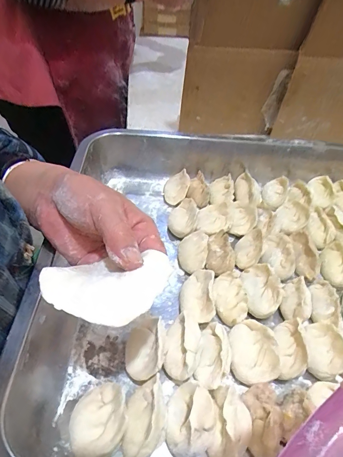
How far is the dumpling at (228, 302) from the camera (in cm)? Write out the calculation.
Opposite edges: (223, 273), (236, 324)
Actual span ≈ 5.2 cm
Span in pixels = √((236 − 223)² + (324 − 273)²) = 53 px
Focal length ≈ 330 px
Distance from the camera = focal length × actual span / span in pixels = 330 × 5.2 / 53 = 32.4 cm
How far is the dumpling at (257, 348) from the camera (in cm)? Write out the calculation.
Opposite edges: (250, 319), (250, 385)
Actual span ≈ 5.9 cm
Span in pixels = 385 − 319 = 66 px
Distance from the camera = focal length × actual span / span in pixels = 330 × 5.9 / 66 = 29.5 cm
